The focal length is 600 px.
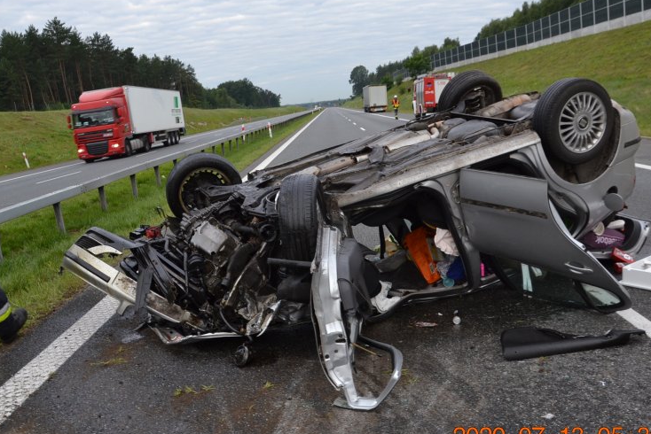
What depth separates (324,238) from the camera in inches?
134

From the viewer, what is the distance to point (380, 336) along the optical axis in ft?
12.9

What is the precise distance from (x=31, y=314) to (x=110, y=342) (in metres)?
1.17

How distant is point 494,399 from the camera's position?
301cm

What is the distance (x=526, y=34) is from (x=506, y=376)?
185 feet

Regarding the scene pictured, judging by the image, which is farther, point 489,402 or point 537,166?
point 537,166

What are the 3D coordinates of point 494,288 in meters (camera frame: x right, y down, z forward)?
(1.22, 0.52, 4.30)

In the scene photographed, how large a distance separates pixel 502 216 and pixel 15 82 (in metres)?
73.2

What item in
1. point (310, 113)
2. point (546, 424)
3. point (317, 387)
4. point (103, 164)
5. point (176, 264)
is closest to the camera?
point (546, 424)

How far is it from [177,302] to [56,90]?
76.3m

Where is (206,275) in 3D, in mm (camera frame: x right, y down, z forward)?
(-759, 370, 3833)

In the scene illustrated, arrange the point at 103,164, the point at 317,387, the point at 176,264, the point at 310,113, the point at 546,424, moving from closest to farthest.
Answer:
the point at 546,424 < the point at 317,387 < the point at 176,264 < the point at 103,164 < the point at 310,113

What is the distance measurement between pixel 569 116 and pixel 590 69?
102 feet

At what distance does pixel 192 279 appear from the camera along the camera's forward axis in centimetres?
391

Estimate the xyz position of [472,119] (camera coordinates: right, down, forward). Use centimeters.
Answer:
(116, -78, 470)

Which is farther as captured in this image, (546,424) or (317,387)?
(317,387)

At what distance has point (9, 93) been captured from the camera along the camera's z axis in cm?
6648

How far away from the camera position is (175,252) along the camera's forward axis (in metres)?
4.24

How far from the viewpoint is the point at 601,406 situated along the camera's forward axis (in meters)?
2.84

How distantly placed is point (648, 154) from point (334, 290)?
10.3m

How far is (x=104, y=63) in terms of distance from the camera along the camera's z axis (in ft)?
253

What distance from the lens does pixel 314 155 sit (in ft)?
16.7

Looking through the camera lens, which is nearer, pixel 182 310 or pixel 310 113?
pixel 182 310
